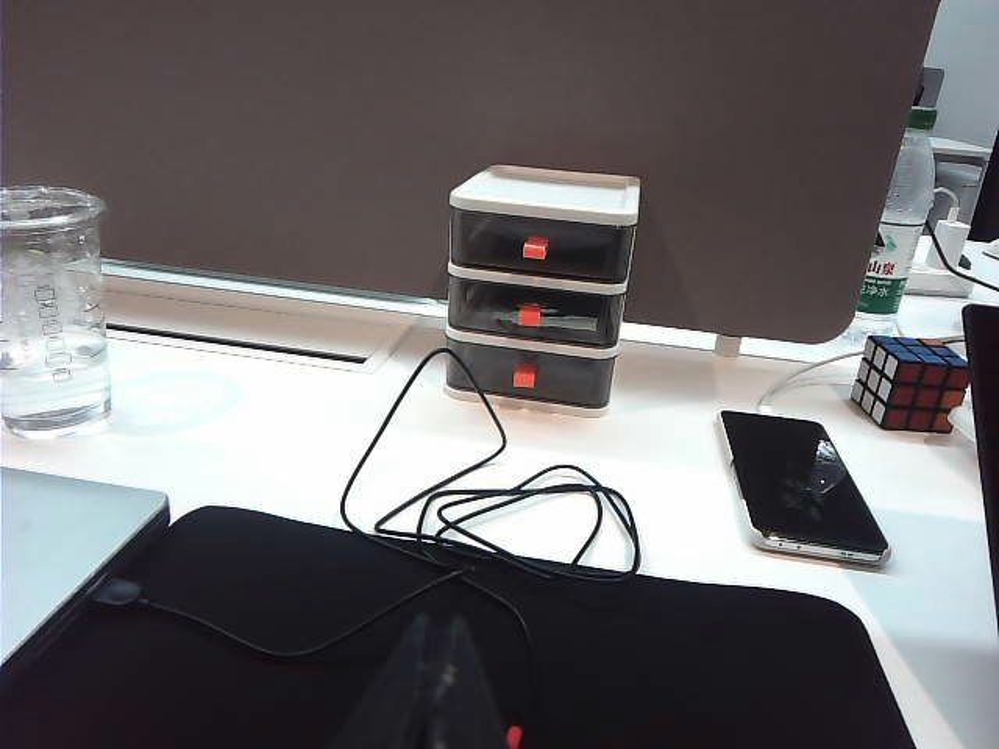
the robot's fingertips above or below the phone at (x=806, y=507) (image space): below
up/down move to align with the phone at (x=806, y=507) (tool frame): down by 0.210 meters
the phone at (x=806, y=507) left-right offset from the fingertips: right by 0.182 meters
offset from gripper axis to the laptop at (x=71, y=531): left by 0.208 meters, down by 0.166 meters
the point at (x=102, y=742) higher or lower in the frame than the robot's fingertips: lower
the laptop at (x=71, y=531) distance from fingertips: 0.327 meters
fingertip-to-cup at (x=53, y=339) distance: 0.441 meters
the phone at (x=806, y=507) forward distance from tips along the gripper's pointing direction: 0.263 meters
